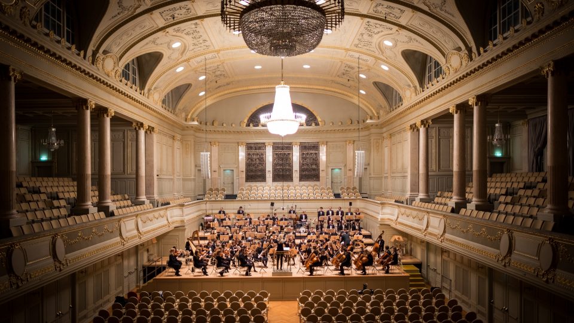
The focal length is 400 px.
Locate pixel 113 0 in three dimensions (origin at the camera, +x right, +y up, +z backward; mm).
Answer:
(-5392, 5003, -12391)

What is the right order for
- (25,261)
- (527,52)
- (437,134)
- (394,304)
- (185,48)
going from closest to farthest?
(25,261) → (527,52) → (394,304) → (185,48) → (437,134)

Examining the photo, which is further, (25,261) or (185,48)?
(185,48)

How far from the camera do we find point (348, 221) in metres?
23.1

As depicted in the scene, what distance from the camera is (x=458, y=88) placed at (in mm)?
14734

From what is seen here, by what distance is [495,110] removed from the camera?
1831cm

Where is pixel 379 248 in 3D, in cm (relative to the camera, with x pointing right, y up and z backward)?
(388, -366, -1678)

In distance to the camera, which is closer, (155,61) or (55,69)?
(55,69)

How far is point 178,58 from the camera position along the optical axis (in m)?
18.4

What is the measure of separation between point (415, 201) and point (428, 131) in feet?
14.3

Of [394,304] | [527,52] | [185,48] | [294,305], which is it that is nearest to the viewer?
[527,52]

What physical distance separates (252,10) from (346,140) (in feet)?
64.7

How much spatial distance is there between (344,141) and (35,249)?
70.7ft

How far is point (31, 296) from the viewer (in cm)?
1050

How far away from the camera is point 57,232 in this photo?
981 cm

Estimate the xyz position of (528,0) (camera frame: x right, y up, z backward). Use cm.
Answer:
(615, 411, -1017)

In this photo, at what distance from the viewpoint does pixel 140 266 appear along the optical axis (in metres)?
18.0

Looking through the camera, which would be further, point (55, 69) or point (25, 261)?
point (55, 69)

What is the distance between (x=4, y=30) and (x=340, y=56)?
47.7 feet

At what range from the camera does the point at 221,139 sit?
2795 centimetres

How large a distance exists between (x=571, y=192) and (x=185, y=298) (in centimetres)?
1184

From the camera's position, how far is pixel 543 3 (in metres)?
9.42

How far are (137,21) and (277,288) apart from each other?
11008 millimetres
